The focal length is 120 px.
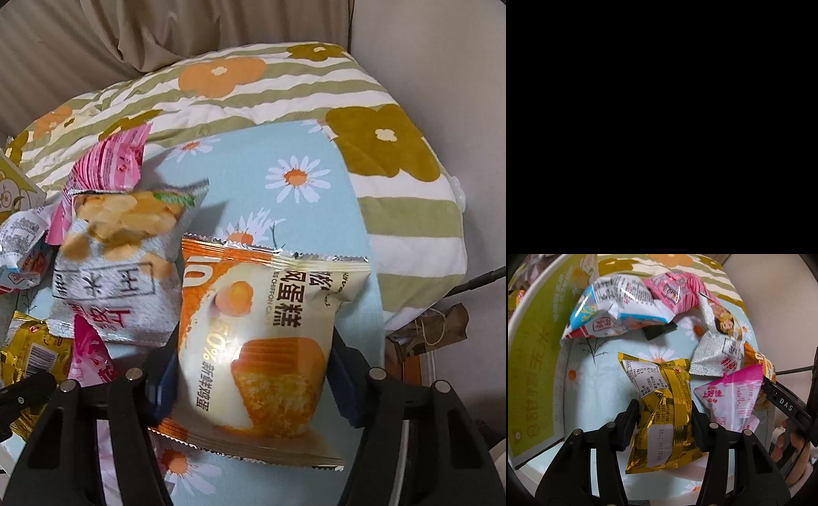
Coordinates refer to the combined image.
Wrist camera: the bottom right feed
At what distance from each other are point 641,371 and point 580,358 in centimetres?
11.0

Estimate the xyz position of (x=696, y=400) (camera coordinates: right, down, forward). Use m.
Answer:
(0.050, 0.040, 0.170)

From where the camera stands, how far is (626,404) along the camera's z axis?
0.148 metres

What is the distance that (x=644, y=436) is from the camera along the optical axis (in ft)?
0.278

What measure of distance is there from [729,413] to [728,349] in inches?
3.07

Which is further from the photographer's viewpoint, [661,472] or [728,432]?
[661,472]

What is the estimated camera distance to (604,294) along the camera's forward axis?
0.090 m

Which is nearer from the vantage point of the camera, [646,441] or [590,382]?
[646,441]

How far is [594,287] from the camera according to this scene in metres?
0.084

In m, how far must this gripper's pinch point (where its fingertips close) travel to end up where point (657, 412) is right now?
0.040

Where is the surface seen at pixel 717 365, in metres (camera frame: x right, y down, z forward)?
(0.067, -0.009, 0.136)

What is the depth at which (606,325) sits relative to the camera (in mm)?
121

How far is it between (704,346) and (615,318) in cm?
10.5

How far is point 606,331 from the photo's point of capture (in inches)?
5.16

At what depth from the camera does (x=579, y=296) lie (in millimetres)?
113

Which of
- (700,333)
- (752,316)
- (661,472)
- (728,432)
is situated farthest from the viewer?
(752,316)

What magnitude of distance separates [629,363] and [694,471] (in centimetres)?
16.4

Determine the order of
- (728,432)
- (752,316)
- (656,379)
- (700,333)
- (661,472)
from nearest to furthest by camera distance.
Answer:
(728,432) < (656,379) < (661,472) < (700,333) < (752,316)

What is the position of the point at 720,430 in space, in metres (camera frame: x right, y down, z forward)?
(0.039, 0.039, 0.068)

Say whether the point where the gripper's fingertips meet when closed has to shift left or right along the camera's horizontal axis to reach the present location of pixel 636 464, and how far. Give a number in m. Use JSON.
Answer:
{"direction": "left", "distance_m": 0.022}

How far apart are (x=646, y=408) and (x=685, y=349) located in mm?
118

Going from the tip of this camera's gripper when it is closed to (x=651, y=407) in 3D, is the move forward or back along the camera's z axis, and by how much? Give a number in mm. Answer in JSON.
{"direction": "back", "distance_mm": 36}

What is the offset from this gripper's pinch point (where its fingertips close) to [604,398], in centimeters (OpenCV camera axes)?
(-7.6, -0.2, 1.2)

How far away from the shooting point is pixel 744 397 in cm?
11.5

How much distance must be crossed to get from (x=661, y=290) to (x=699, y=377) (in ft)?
0.479

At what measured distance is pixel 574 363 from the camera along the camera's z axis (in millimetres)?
137

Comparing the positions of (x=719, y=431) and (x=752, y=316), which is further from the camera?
(x=752, y=316)
